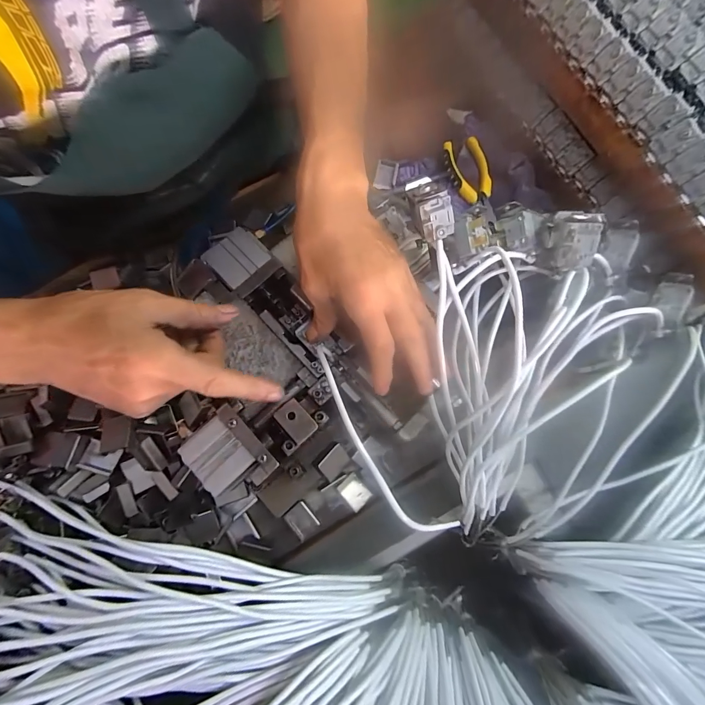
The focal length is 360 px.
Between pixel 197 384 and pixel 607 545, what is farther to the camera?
pixel 607 545

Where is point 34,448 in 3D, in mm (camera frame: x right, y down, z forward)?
(-296, 90, 337)

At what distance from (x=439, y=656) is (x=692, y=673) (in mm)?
188

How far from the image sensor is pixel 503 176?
436 millimetres

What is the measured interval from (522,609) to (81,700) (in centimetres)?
39.1

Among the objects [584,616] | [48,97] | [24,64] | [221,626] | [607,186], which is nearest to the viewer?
[24,64]

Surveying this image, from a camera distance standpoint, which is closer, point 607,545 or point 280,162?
point 607,545

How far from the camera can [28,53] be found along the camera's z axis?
201mm

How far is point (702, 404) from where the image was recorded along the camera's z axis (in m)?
0.374

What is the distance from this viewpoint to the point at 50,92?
0.737ft

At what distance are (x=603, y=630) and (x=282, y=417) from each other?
1.051 ft

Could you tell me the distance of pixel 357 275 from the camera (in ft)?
0.816

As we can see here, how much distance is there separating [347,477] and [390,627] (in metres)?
0.128

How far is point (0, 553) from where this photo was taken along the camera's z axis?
280mm

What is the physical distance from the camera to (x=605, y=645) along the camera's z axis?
29.8cm

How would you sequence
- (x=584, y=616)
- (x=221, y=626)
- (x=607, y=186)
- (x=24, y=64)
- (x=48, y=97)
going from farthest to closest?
(x=607, y=186)
(x=584, y=616)
(x=221, y=626)
(x=48, y=97)
(x=24, y=64)

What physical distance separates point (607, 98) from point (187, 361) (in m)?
0.434

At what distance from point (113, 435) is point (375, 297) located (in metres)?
0.261

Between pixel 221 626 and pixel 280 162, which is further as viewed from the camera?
pixel 280 162

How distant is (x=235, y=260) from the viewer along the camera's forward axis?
1.181 ft

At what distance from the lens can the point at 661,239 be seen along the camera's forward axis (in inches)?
14.28

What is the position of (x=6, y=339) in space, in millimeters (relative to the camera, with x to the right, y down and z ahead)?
(-203, -8, 212)

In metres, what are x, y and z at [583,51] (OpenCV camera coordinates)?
(0.215, -0.281, 0.337)
